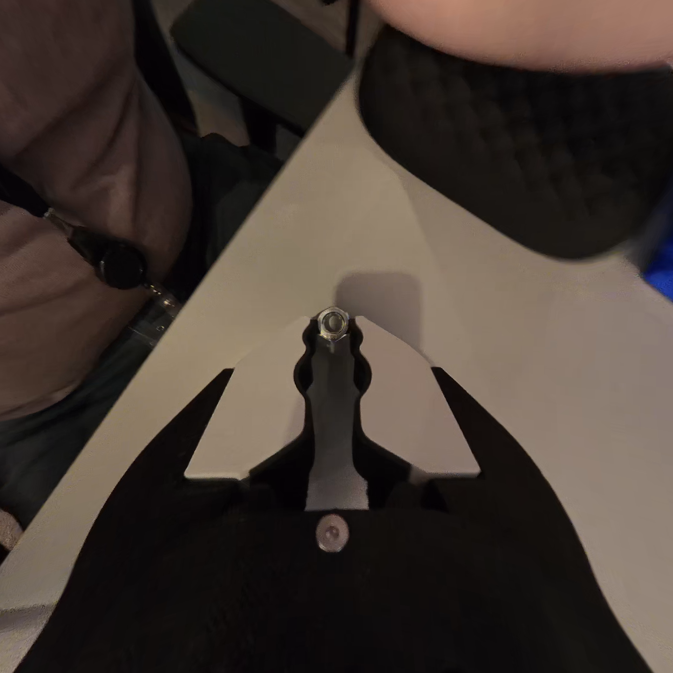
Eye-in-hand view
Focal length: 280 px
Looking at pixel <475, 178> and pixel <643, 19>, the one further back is pixel <475, 178>.
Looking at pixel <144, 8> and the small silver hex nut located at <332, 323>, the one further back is pixel <144, 8>.
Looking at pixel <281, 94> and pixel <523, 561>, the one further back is pixel <281, 94>.
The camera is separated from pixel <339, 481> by 152 mm.
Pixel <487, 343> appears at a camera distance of 161 mm.
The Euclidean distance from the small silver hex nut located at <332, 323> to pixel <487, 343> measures 90 mm.
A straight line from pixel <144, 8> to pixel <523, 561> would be 520 mm long.
